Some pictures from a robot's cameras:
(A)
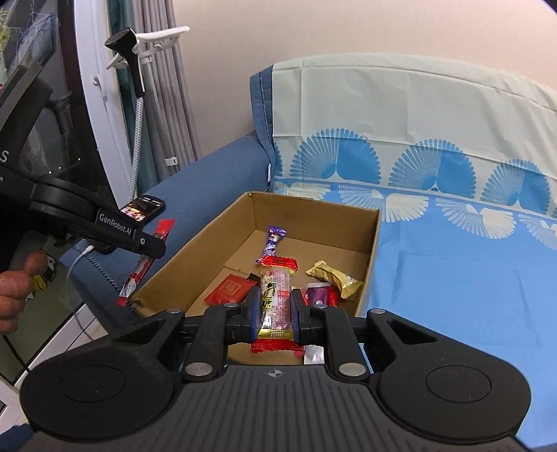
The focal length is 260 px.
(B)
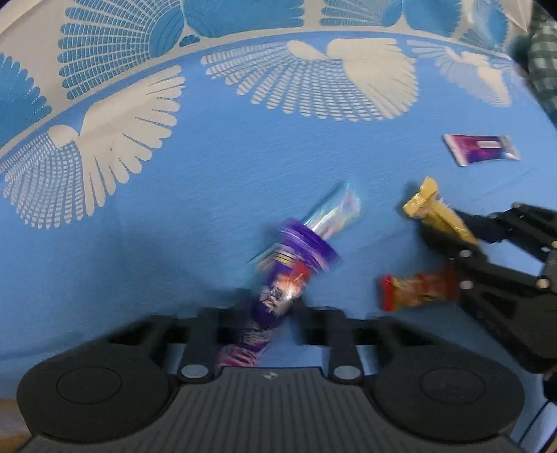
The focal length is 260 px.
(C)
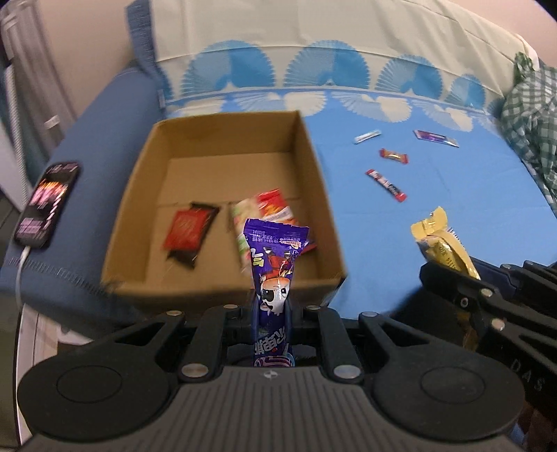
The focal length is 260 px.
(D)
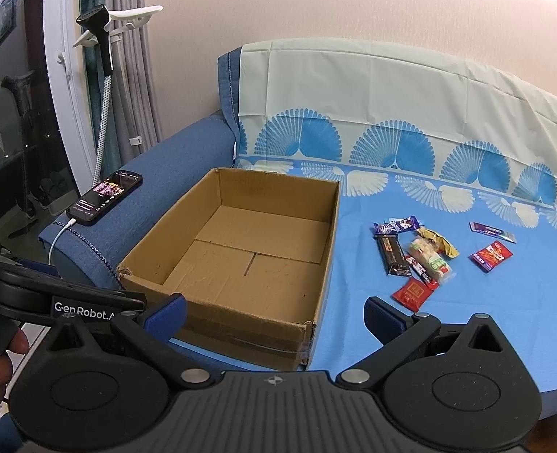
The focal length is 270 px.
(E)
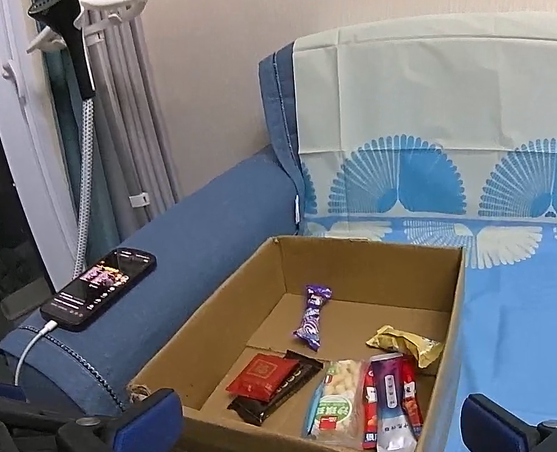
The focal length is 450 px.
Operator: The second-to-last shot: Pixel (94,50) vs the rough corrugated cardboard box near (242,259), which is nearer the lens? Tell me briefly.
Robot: The rough corrugated cardboard box near (242,259) is closest.
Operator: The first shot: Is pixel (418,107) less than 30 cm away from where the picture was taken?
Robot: No.
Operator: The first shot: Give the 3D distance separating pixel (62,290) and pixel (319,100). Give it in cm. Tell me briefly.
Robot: approx 147.0 cm
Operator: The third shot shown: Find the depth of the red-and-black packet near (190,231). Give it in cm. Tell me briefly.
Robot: It's 38.0 cm away.
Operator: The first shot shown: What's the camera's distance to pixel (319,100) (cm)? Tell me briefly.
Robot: Roughly 67.4 cm from the viewpoint.
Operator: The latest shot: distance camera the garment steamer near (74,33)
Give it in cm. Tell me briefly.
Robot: Depth: 83.0 cm.
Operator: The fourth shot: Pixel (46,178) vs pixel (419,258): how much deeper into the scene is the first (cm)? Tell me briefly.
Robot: 49.9 cm farther.
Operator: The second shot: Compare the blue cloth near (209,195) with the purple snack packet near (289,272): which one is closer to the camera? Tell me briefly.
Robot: The closer one is the purple snack packet.
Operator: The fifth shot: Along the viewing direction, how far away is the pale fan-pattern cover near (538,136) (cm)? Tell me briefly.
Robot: Approximately 72.4 cm.
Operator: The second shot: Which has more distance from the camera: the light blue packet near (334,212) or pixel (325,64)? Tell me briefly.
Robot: Pixel (325,64) is farther.
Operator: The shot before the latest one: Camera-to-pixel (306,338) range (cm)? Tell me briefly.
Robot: That's 29.0 cm.
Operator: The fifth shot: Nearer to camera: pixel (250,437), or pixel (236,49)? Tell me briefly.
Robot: Closer: pixel (250,437)
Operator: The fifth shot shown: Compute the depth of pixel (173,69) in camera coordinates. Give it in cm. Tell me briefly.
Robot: It's 120.1 cm away.
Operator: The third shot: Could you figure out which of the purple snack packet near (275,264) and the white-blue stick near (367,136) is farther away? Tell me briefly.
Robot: It's the white-blue stick.
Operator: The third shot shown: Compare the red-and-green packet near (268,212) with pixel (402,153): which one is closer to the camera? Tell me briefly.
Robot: The red-and-green packet near (268,212) is the nearer one.
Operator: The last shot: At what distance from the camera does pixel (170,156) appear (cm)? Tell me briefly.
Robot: Approximately 129.6 cm.
